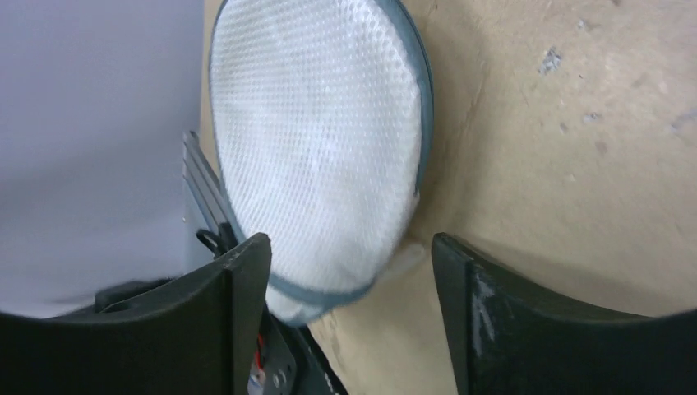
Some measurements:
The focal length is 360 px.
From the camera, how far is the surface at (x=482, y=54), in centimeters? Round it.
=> About 13 centimeters.
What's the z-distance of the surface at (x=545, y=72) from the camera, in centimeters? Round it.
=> About 12 centimeters.
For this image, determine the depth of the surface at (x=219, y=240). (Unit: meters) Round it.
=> About 0.39 meters.
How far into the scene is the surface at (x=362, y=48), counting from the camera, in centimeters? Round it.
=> About 14 centimeters.
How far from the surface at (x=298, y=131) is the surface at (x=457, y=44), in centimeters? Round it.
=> About 9 centimeters.
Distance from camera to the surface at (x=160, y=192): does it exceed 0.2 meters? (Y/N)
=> Y.
